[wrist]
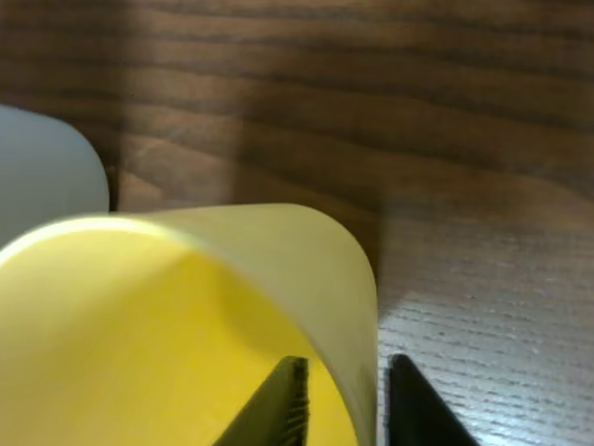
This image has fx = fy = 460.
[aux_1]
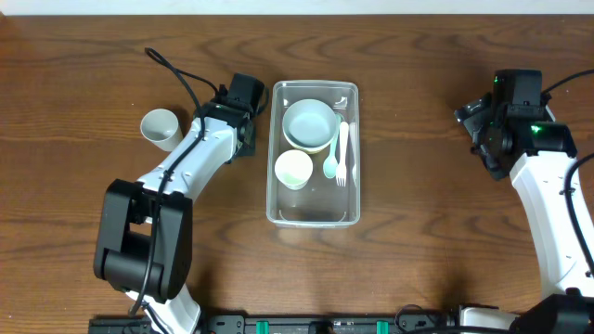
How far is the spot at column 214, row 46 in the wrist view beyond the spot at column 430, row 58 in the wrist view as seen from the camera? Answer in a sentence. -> Depth difference is 0.024 metres.
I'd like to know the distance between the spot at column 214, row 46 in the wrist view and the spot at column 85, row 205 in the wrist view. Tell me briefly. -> About 0.071 metres, straight-line.
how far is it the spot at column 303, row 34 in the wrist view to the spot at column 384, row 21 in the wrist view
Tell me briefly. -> About 0.026 metres, straight-line.
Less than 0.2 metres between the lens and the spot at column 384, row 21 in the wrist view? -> yes
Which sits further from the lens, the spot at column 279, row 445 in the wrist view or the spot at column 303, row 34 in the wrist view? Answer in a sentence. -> The spot at column 303, row 34 in the wrist view is the more distant one.
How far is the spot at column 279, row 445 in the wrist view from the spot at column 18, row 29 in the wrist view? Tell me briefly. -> Roughly 0.194 metres.
